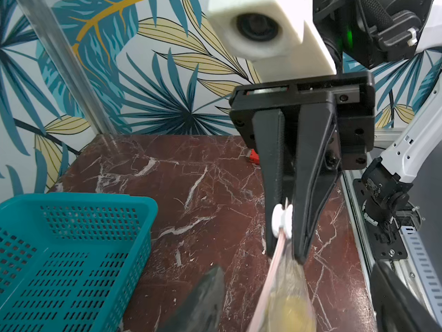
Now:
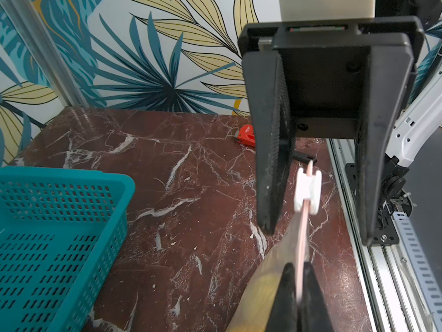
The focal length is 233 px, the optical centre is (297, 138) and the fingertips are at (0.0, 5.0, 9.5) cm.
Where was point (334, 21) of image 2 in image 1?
[302, 79]
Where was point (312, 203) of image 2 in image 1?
[285, 231]
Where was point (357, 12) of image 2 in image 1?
[320, 72]
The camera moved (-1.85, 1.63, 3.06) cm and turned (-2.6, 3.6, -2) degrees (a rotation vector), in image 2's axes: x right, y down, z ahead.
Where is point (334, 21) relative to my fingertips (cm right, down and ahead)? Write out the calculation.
Match in image 1: (302, 79)
Lens distortion: small
With the camera's turn undone = (302, 79) rotated by (2.6, -3.6, 2) degrees = (290, 68)
Shift in y = 68 - 21 = 47 px
Pixels from centre = 68 - 138 = -70 px
Depth = (focal length * move down - pixels from centre * move ahead) / shift = (233 * 1.63 - (-70) * 3.06) / 47 = (379.79 - (-214.2)) / 47 = 593.99 / 47 = 12.6 cm
Right of the camera: about 2.0 cm
Down from the camera: about -6.0 cm
Offset = (right, down, depth) - fingertips = (2.0, -6.0, 12.6) - (0.0, 5.0, 9.5) = (2.0, -11.0, 3.1) cm
Would closing now pinch that exact spot? no
